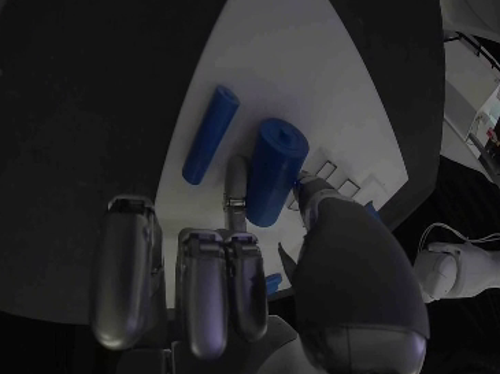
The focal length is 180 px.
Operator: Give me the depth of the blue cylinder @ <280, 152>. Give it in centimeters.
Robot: 9.8
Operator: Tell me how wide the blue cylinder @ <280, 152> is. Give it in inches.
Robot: 1.1
